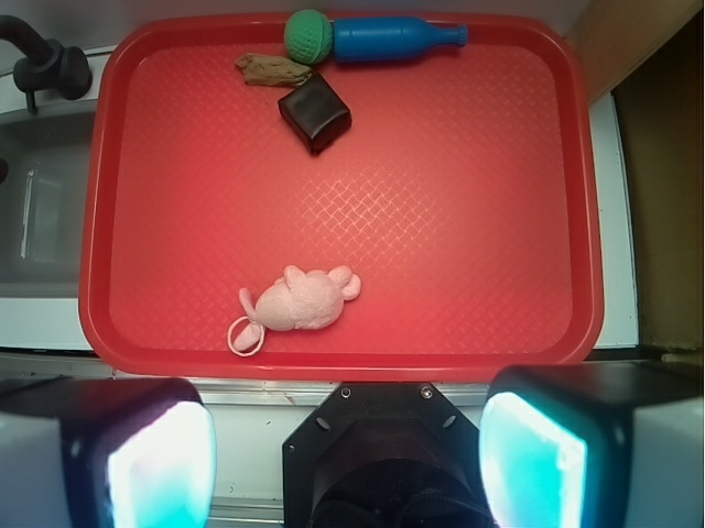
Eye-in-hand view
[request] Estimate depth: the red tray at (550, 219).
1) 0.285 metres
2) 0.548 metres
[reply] 1)
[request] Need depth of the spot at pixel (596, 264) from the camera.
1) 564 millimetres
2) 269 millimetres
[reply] 2)
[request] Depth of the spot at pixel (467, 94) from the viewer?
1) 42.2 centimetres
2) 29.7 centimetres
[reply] 2)
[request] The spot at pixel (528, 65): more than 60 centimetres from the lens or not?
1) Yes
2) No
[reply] 2)
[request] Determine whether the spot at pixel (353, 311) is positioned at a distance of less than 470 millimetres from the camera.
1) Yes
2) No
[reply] 1)
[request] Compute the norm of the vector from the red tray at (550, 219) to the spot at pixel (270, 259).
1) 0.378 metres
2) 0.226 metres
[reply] 2)
